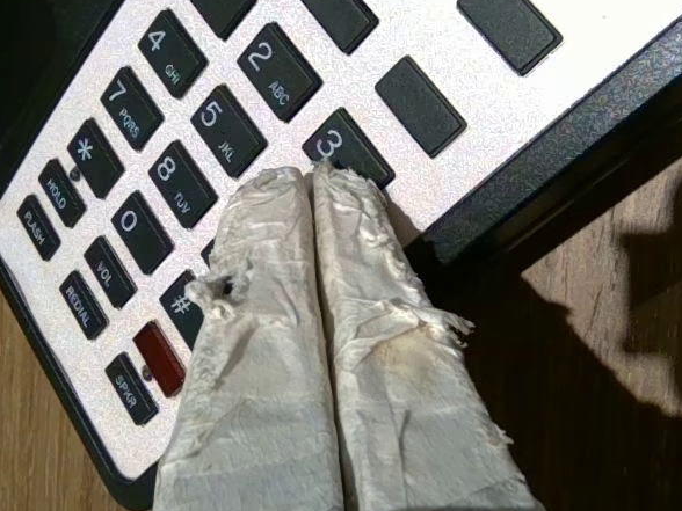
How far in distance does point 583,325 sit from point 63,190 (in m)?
0.115

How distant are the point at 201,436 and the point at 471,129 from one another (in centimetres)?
6.4

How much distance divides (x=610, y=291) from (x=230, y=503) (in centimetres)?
10.2

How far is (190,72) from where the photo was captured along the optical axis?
0.140 m

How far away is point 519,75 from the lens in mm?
111

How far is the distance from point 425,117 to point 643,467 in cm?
8.3

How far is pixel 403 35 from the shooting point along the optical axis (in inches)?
4.61

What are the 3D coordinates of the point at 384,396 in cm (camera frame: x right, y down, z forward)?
(0.4, 1.5, 8.3)

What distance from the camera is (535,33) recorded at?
0.109m

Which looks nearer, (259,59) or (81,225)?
(259,59)

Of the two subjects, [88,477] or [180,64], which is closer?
[180,64]

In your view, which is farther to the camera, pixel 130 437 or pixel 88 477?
pixel 88 477

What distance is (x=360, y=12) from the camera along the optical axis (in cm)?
12.0

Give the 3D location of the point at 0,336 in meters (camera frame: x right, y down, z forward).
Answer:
(-0.106, 0.025, 0.221)

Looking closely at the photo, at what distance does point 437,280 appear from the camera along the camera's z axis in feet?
0.399

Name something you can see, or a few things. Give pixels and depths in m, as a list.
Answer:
- keys (241, 121): 0.135 m

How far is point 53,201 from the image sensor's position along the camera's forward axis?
0.549 ft

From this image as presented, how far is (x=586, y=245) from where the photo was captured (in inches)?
5.95
